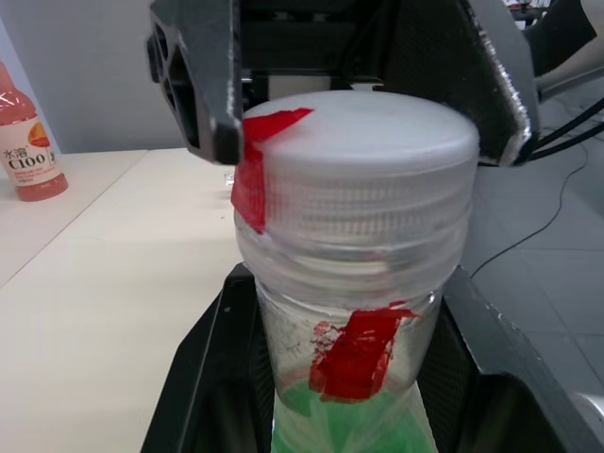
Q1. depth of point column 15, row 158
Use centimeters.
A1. 47.8

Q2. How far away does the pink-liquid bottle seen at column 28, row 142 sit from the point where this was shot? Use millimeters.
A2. 483

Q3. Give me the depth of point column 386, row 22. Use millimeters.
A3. 92

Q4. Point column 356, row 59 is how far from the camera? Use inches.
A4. 4.0

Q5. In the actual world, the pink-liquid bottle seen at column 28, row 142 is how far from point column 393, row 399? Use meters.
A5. 0.577

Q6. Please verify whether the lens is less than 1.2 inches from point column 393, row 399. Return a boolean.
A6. false

